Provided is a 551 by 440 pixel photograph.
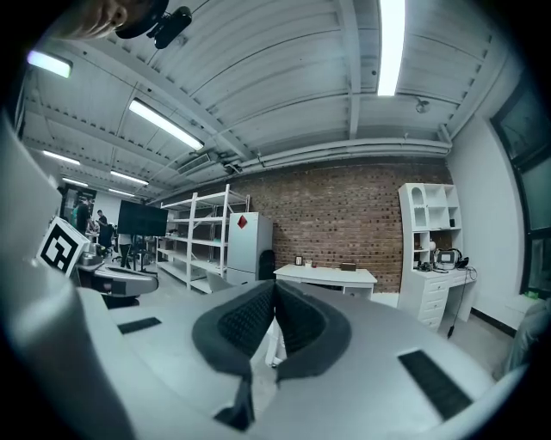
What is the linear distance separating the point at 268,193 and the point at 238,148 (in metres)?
0.985

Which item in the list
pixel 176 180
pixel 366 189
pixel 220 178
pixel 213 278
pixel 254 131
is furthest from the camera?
pixel 176 180

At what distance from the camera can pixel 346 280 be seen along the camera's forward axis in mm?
1197

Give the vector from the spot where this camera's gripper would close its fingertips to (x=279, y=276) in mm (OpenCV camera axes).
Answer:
(65, 677, 1437)

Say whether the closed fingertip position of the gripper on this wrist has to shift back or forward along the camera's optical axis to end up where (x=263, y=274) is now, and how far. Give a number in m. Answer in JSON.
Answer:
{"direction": "forward", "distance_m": 1.641}

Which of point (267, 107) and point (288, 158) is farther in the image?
point (288, 158)

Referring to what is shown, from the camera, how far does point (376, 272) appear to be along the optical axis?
1496 millimetres

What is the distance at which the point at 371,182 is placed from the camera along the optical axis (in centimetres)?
168.8

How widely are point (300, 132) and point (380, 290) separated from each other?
270.1 centimetres

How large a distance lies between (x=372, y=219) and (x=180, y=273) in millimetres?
3869

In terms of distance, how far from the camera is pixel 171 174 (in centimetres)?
311.4

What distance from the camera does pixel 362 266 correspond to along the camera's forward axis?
63.00 inches

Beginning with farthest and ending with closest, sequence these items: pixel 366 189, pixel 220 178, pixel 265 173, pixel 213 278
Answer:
pixel 220 178, pixel 265 173, pixel 366 189, pixel 213 278

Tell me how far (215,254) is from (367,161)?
3.385m

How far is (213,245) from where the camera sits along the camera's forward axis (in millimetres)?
1957

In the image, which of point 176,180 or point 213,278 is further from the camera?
point 176,180

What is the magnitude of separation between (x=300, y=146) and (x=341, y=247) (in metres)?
1.879

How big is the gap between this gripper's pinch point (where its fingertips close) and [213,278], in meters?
1.425

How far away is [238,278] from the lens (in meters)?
1.698

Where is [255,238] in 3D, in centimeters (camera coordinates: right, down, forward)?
(-25.7, 27.0, 169.1)

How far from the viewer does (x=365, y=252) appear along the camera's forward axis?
161.4 centimetres

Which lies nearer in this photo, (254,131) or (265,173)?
(254,131)

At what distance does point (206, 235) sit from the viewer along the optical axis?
281.4 cm

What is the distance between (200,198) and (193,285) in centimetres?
168.2

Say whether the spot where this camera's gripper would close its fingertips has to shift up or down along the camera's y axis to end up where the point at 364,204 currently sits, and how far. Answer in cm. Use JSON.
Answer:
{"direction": "up", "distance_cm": 25.0}

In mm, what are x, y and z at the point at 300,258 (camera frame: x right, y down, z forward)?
(398, 632, 1971)

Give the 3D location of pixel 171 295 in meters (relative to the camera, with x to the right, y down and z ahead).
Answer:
(-1.828, 1.373, 1.743)
